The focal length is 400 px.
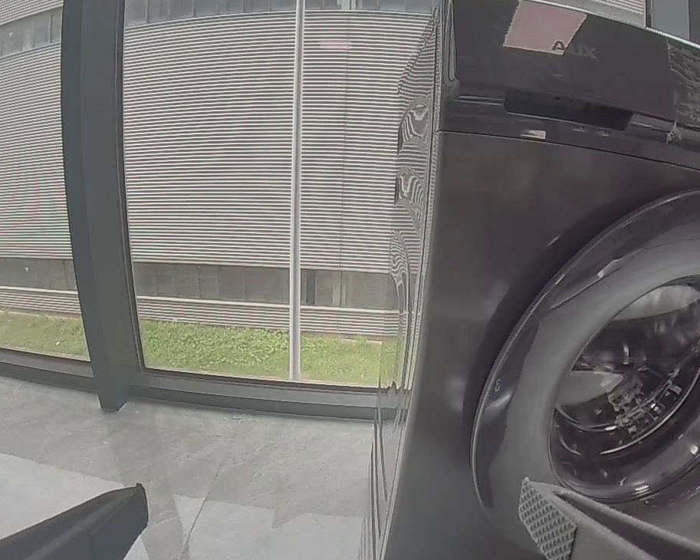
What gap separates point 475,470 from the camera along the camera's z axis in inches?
14.61

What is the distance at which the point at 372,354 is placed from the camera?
3.630ft

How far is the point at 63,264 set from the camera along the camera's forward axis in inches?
40.90

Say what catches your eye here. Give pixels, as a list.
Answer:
- window wall (93, 88)

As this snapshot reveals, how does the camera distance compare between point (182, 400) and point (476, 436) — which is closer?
point (476, 436)

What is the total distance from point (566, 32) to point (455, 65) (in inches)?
4.26

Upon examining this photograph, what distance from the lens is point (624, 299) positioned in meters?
0.342

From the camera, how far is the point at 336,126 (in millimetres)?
933

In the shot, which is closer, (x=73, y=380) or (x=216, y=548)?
(x=216, y=548)

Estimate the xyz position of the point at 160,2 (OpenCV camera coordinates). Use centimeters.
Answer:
(-47.6, -72.1, 83.5)

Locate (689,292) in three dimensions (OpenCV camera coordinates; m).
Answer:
(0.388, 0.012, 0.375)

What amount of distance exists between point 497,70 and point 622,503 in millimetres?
556

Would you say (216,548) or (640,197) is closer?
(640,197)

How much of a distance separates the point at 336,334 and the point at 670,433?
80.8cm

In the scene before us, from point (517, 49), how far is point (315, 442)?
95.5 cm

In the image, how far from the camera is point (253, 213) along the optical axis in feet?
3.284

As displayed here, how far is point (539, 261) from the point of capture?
34.0 cm

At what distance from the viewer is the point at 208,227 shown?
101.3 centimetres
